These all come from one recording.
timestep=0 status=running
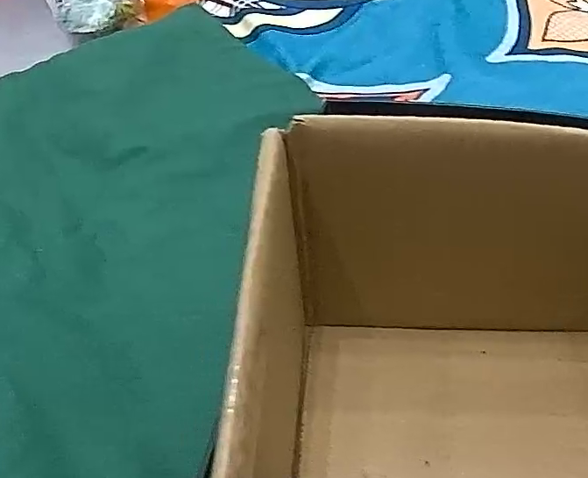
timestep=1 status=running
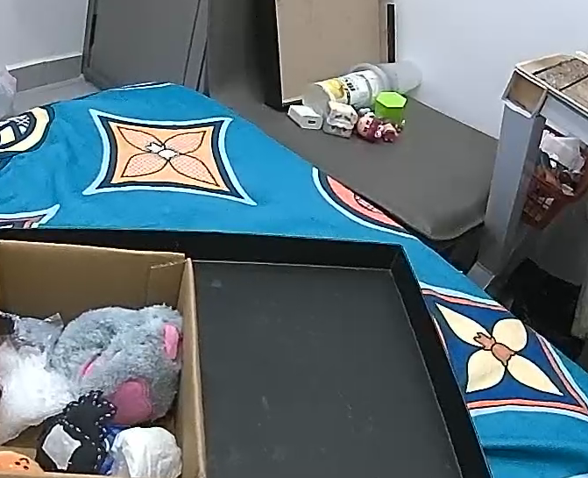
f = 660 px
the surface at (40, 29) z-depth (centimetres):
161.3
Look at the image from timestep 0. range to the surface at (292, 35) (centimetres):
40.8
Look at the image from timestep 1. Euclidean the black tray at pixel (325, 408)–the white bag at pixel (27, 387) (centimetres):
22.4
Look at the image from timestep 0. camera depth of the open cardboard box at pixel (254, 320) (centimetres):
13.5
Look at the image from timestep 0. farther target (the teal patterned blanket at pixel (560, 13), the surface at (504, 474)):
teal patterned blanket at pixel (560, 13)
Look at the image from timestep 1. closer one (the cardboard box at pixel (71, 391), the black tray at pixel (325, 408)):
cardboard box
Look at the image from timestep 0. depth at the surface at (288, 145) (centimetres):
18.7
